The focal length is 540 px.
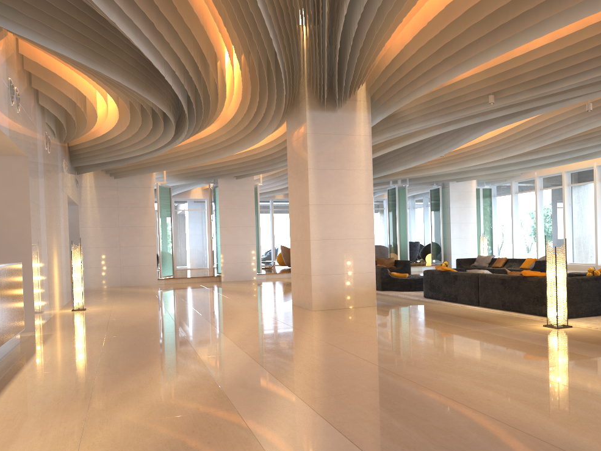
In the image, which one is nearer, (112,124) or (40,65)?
(40,65)

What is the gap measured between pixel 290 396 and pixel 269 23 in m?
4.04

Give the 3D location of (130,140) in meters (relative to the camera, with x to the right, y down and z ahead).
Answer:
(-4.00, -1.99, 13.11)

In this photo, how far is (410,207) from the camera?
29456 mm

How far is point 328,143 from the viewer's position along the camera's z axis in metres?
9.70

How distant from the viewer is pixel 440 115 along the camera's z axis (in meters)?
10.4

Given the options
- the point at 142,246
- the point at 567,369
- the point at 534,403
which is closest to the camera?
the point at 534,403

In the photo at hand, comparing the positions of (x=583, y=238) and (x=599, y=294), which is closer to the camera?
(x=599, y=294)

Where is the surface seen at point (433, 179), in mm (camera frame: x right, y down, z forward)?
(5171, -1798, 20953)

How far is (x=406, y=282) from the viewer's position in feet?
40.7

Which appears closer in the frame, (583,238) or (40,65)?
(40,65)

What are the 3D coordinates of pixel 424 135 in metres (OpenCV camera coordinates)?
(2.83, -2.03, 12.31)

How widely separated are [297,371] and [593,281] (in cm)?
497

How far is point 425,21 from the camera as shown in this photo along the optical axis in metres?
7.00

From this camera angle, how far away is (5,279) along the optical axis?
20.8 feet

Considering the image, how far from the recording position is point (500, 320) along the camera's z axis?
24.9ft

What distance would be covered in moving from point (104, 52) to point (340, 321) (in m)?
4.86

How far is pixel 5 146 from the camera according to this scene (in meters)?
7.44

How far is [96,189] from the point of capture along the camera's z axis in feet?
58.5

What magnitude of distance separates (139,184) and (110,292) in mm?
4133

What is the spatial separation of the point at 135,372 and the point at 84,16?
4.22 metres

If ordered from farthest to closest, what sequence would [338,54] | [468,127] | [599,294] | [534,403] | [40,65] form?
[468,127] → [338,54] → [40,65] → [599,294] → [534,403]

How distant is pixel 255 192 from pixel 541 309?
13.4 metres
